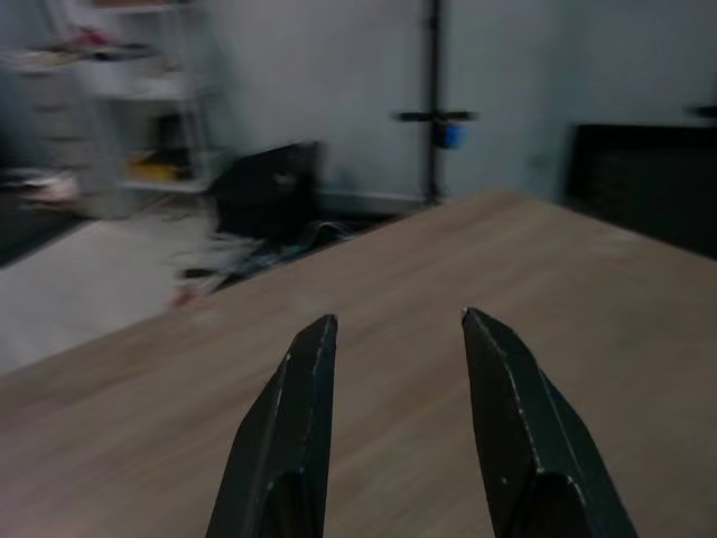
What's the camera depth reading for the surface at column 174, row 408? I need it in cm. Leave out the unit. 34.2
am i right that the surface at column 219, row 368 is further from camera than the table located at column 469, row 281 No
The surface at column 250, row 349 and the surface at column 393, row 279: which is further from the camera? surface at column 393, row 279
Give me the depth of the surface at column 522, row 277. I need it in cm. Leave out the unit. 46.1
Does the surface at column 248, row 417 sit beyond the 12 centimeters mark from the camera? No
Camera distance of the surface at column 584, row 436? I need it in cm. Leave out the unit. 6.9
